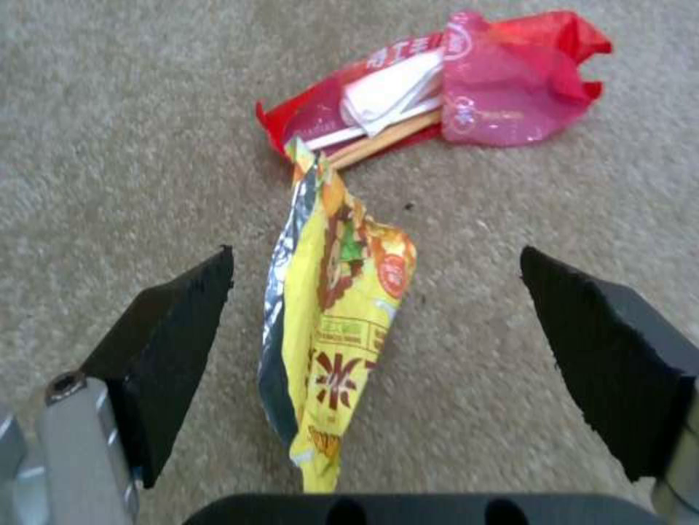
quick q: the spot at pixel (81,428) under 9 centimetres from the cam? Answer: yes
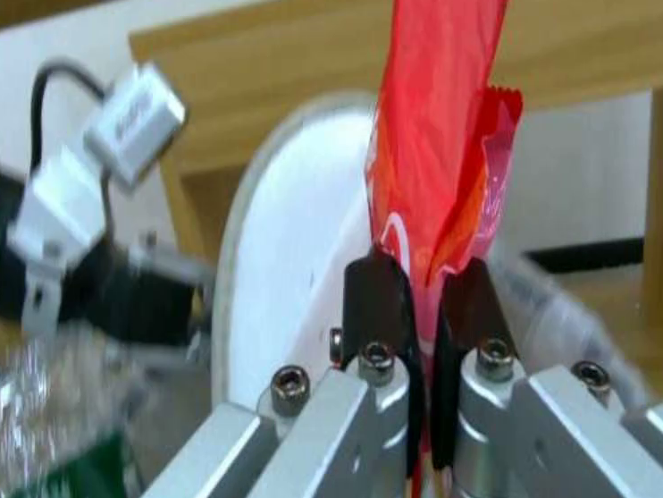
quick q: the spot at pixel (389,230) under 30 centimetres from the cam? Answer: yes
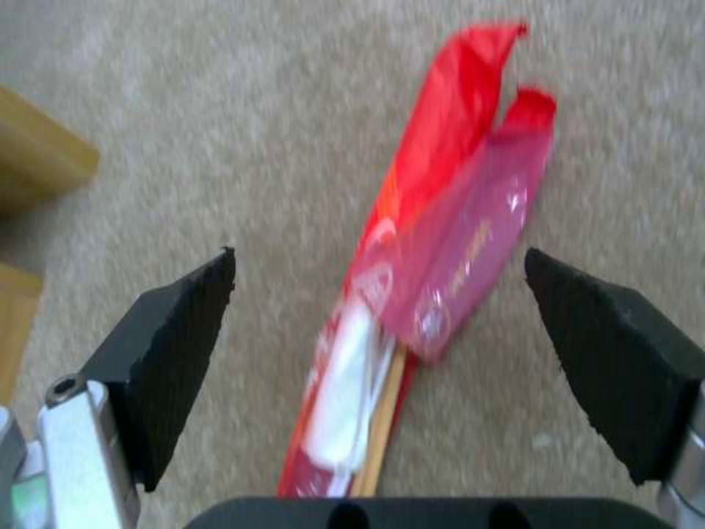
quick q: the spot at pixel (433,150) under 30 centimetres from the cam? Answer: yes
